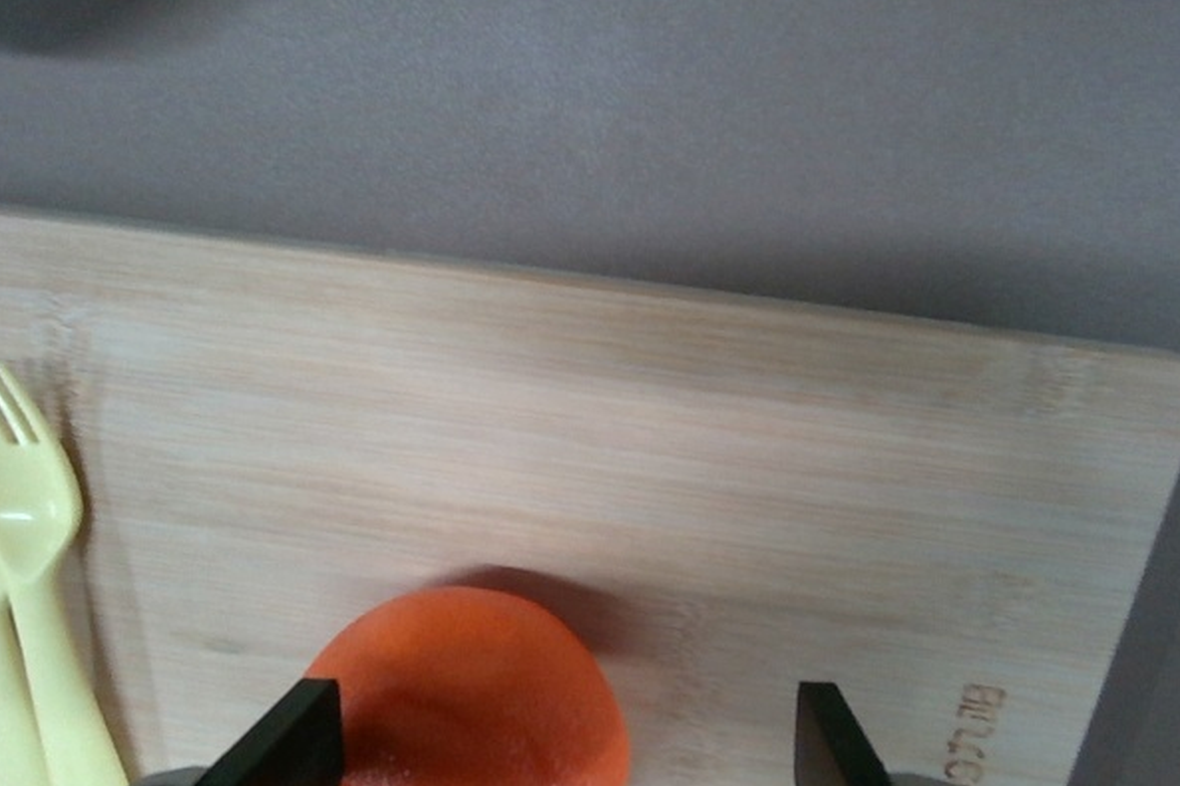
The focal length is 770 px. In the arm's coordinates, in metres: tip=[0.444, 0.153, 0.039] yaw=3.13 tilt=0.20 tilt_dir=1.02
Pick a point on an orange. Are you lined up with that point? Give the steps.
Orange: at (466, 745)
Where the gripper would land: (570, 723)
Gap right in the picture: about -0.017 m
Gap up in the picture: about 0.008 m, after correcting for the viewing angle (in raw pixels, the point is below the landing spot)
Picture right, in the arm's axes = (cos(yaw), sin(yaw)) = (cos(3.13), sin(3.13)) = (-1.000, 0.012)
Picture up, in the arm's axes = (-sin(yaw), cos(yaw)) = (-0.012, -1.000)
Move = gap right * picture right + gap up * picture up = -0.017 * (-1.000, 0.012) + 0.008 * (-0.012, -1.000) = (0.017, -0.008) m
Target = tip + move = (0.444, 0.153) + (0.017, -0.008) = (0.461, 0.145) m
Length of the move = sqrt(0.017^2 + (-0.008)^2) = 0.019 m
Lined up (within 0.02 m)? 0.019 < 0.02, so yes
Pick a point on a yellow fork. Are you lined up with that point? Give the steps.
Yellow fork: at (26, 544)
Where the gripper would land: (570, 723)
Gap right in the picture: about -0.142 m
Gap up in the picture: about 0.028 m
Picture right, in the arm's axes = (cos(yaw), sin(yaw)) = (cos(3.13), sin(3.13)) = (-1.000, 0.012)
Picture up, in the arm's axes = (-sin(yaw), cos(yaw)) = (-0.012, -1.000)
Move = gap right * picture right + gap up * picture up = -0.142 * (-1.000, 0.012) + 0.028 * (-0.012, -1.000) = (0.142, -0.030) m
Target = tip + move = (0.444, 0.153) + (0.142, -0.030) = (0.586, 0.123) m
Length of the move = sqrt(0.142^2 + (-0.030)^2) = 0.145 m
Lined up (within 0.02 m)? 0.145 >= 0.02, so no
